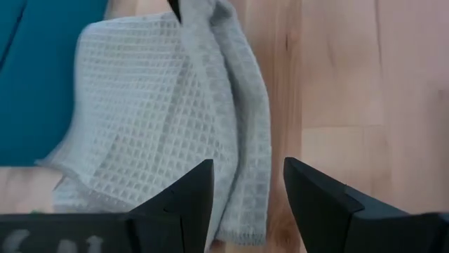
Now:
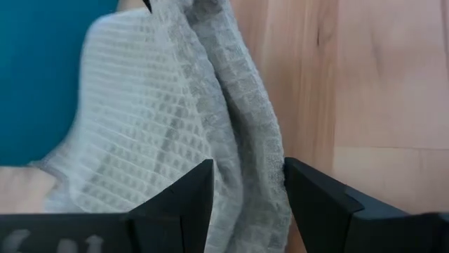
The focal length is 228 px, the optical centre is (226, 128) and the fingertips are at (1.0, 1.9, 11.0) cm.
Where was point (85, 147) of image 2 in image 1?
[88, 140]
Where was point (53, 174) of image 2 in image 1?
[59, 169]
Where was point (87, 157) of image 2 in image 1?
[94, 148]
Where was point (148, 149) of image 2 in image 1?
[150, 135]
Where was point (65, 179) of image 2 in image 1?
[72, 171]
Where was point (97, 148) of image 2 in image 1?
[101, 139]
